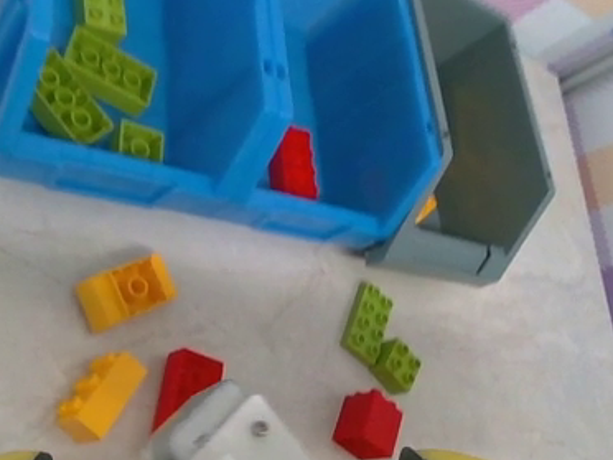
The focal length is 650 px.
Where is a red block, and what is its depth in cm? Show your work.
Pixel: (368, 422)
Edge pixels: (359, 459), (378, 390)
Size in the image = √((378 - 359)² + (459 - 390)²) = 72 px
Real size ≈ 5.2 cm
Depth = focal length × real size / size in the image = 650 × 5.2 / 72 = 46.9 cm
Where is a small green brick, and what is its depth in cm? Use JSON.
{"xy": [368, 319], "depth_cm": 52.1}
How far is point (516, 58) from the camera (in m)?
0.593
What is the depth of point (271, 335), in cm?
47.3
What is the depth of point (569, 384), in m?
0.686
